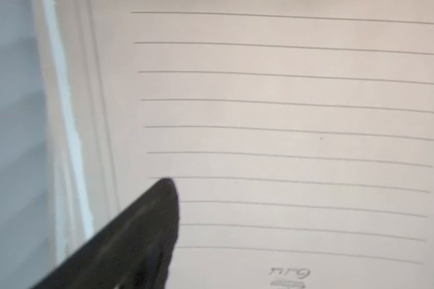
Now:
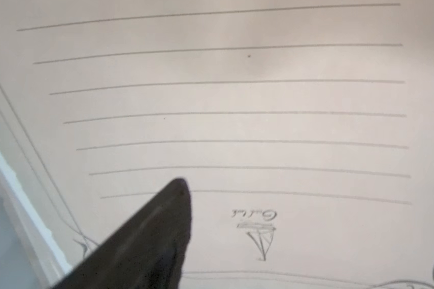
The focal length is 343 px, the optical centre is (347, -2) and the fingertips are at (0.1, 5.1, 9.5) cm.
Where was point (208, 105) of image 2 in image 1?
[278, 173]
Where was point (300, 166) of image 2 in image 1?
[340, 228]
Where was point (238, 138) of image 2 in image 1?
[295, 202]
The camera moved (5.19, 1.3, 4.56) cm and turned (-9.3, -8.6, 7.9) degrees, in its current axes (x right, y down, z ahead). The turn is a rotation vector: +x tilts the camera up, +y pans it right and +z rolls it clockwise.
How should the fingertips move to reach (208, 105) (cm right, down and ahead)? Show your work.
Match in image 1: (278, 173)
Lens distortion: small
Without the rotation = (278, 173) rotated by (9.3, 8.6, -7.9) degrees = (352, 110)
Shift in x = 352 - 208 = 144 px
Pixels from centre = 352 - 347 = 5 px
Depth = (focal length * move right - pixels from centre * move ahead) / shift = (343 * 5.19 - 5 * 4.56) / 144 = (1780.17 - 22.8) / 144 = 1757.37 / 144 = 12.2 cm
Right of the camera ≈ -4.9 cm
Down from the camera ≈ 3.5 cm
From the fingertips = (right, down, depth) - fingertips = (-4.9, 3.5, 12.2) - (0.1, 5.1, 9.5) = (-5.0, -1.6, 2.7) cm
Between the fingers? no
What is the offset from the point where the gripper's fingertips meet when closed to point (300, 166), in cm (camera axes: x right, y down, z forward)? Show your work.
Match in image 1: (340, 228)
Lens distortion: small
Without the rotation = (340, 228) rotated by (9.3, 8.6, -7.9) degrees = (416, 153)
Shift in x = 416 - 300 = 116 px
Pixels from centre = 416 - 347 = 69 px
Depth = (focal length * move right - pixels from centre * move ahead) / shift = (343 * 5.19 - 69 * 4.56) / 116 = (1780.17 - 314.64) / 116 = 1465.53 / 116 = 12.6 cm
Right of the camera ≈ -1.7 cm
Down from the camera ≈ 5.7 cm
From the fingertips = (right, down, depth) - fingertips = (-1.7, 5.7, 12.6) - (0.1, 5.1, 9.5) = (-1.8, 0.6, 3.1) cm
Between the fingers? no
